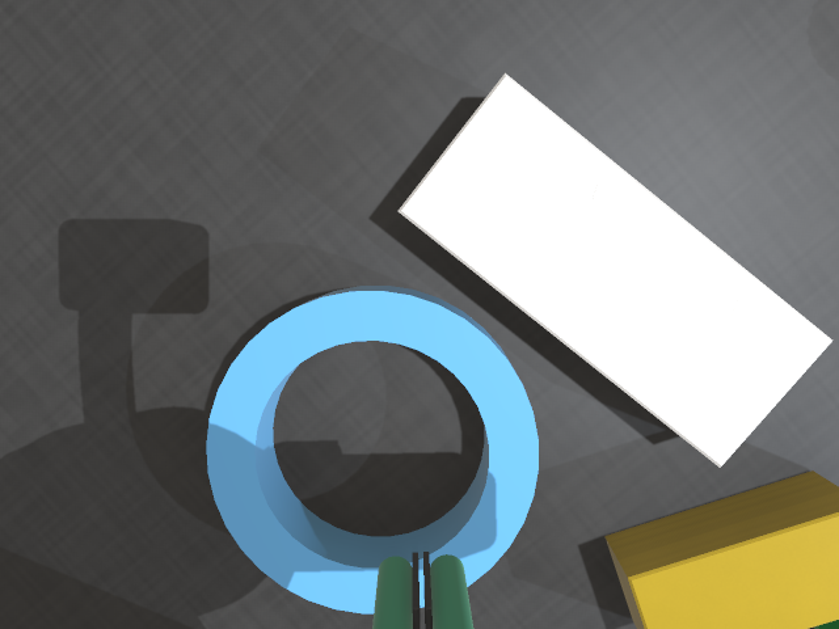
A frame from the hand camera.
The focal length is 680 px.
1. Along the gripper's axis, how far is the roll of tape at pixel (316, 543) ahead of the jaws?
Measured along the approach axis, the fingertips are short of the roll of tape at pixel (316, 543) by 9.0 cm.
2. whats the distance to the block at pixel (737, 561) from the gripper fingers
The distance from the fingertips to the block at pixel (737, 561) is 12.5 cm.
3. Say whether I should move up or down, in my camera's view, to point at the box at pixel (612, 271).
For the jaws to point directly at the box at pixel (612, 271), the camera frame direction is up.
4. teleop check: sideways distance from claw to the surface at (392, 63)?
The sideways correction needed to align the end effector with the surface at (392, 63) is 0.8 cm left.
